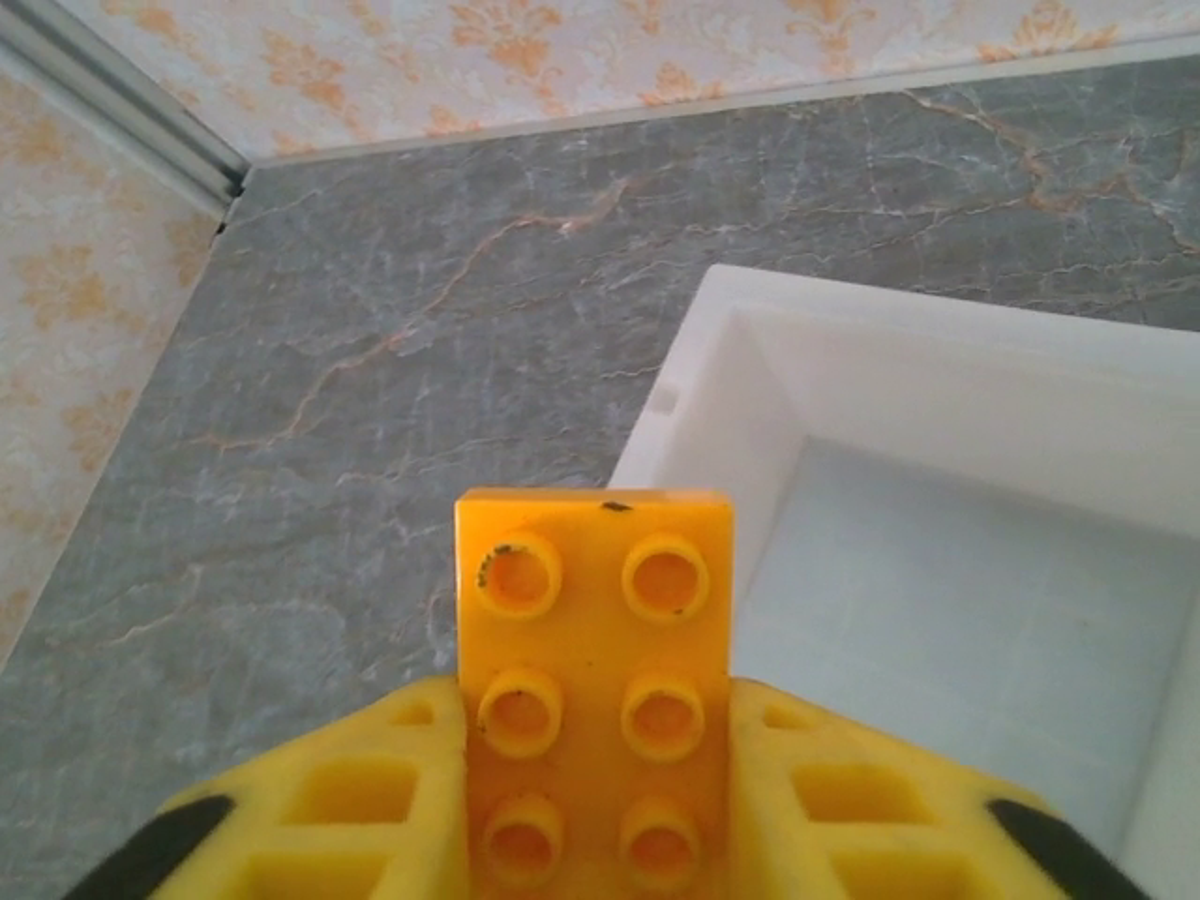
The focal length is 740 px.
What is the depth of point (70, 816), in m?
0.315
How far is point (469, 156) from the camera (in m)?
0.364
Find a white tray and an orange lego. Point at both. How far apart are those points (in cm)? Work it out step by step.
White tray: pixel (960, 479), depth ≈ 19.6 cm
Orange lego: pixel (593, 591), depth ≈ 7.9 cm
Offset in the image plane ≈ 9.7 cm
Depth offset = 19.6 - 7.9 = 11.7 cm
Total distance = sqrt(offset in the image plane^2 + depth offset^2) = sqrt(9.7^2 + 11.7^2) = 15.2 cm
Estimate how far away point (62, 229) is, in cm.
45.4
